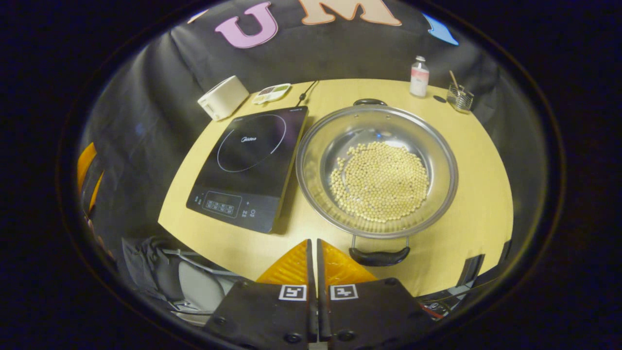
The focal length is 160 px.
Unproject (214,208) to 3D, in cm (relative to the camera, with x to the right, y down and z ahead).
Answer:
(-19.3, 6.6, 26.4)

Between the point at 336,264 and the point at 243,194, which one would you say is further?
the point at 243,194

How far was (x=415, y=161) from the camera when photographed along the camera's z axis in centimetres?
25.4

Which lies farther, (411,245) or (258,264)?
(258,264)

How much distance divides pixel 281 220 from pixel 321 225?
0.08 m

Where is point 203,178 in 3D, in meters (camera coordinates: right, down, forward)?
(-0.262, -0.001, 0.314)

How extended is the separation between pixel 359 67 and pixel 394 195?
586 mm

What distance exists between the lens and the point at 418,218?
184mm

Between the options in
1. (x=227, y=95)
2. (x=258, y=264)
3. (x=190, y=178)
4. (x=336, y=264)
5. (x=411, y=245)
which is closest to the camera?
(x=336, y=264)

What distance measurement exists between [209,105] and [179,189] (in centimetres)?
37.8

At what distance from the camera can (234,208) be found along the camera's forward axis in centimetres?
25.4

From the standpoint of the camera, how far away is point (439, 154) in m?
0.20

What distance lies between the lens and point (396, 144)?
28.2cm

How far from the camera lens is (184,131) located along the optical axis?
58.6 centimetres

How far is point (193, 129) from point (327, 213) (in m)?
0.82

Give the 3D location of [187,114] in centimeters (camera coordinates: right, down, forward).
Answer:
(-59.4, -34.9, 51.2)

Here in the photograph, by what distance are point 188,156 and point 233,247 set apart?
483 millimetres

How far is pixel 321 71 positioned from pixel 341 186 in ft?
1.88

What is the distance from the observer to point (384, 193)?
0.25m

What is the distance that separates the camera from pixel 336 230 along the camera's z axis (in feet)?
0.82

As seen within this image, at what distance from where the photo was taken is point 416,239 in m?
0.20

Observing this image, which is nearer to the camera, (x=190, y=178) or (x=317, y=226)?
(x=317, y=226)

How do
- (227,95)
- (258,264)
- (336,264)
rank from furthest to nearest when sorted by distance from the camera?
(227,95), (258,264), (336,264)
